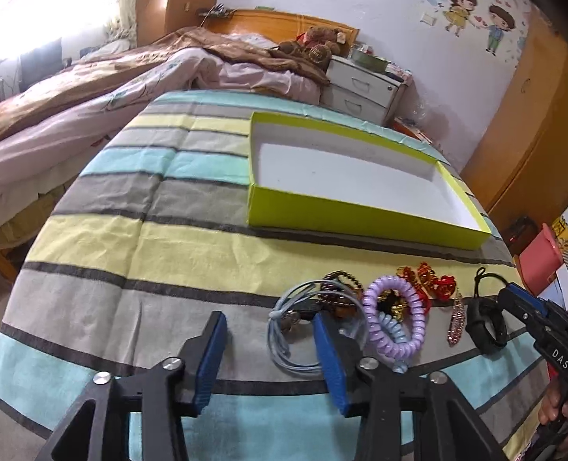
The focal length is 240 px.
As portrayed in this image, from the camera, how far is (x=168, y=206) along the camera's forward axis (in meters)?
0.165

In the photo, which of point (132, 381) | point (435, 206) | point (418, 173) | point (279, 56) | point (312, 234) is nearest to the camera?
point (132, 381)

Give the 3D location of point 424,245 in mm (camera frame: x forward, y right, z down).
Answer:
(210, 138, 12)

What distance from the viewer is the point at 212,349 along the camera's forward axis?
84 millimetres

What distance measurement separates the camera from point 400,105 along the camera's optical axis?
52.46 inches

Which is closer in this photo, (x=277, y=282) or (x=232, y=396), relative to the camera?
(x=232, y=396)

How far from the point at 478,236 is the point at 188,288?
0.288 m

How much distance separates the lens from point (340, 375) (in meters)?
0.070

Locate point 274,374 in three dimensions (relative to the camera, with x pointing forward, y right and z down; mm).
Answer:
(109, -4, 74)

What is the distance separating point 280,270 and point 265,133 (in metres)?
0.179

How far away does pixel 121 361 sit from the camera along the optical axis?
0.089 metres

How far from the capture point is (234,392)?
9.7cm

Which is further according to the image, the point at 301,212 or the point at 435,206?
the point at 435,206

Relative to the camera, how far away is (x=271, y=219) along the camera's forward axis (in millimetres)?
169

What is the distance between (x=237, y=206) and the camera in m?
0.183

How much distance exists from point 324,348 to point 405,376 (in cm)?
3.7

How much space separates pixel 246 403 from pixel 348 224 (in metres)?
0.139

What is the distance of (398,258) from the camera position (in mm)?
188

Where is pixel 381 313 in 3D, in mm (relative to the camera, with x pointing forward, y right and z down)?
(141, 64, 52)

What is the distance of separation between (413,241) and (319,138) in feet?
0.530

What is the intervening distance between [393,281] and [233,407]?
11.9 centimetres

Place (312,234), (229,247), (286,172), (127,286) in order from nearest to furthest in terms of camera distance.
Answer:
(127,286)
(229,247)
(312,234)
(286,172)

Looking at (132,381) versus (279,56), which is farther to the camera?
(279,56)
